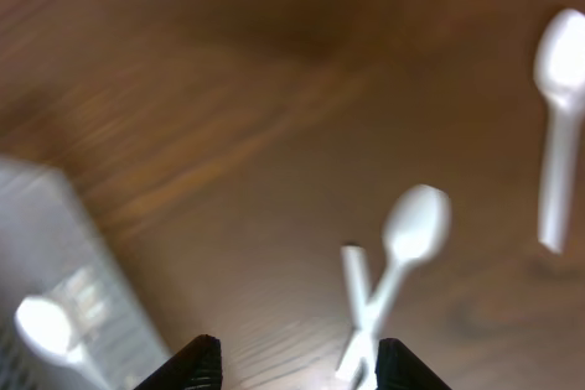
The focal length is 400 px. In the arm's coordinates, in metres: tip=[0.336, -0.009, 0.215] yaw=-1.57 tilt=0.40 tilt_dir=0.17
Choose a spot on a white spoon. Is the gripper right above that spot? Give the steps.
White spoon: at (574, 53)
Spot straight below the gripper: (317, 254)
Gap right in the picture ≈ 0.190 m
Gap up in the picture ≈ 0.153 m
Picture right, in the arm's axes = (cos(yaw), sin(yaw)) = (cos(-1.57), sin(-1.57)) = (0.001, -1.000)
Picture up, in the arm's axes = (-sin(yaw), cos(yaw)) = (1.000, 0.001)
Move = gap right × picture right + gap up × picture up = 0.190 × (0.001, -1.000) + 0.153 × (1.000, 0.001) = (0.153, -0.190) m
Target = tip + move = (0.336, -0.009) + (0.153, -0.190) = (0.489, -0.199) m
Length of the move = √(0.153² + (-0.190)²) = 0.244 m
Lined up (within 0.02 m)? 0.244 ≥ 0.02, so no
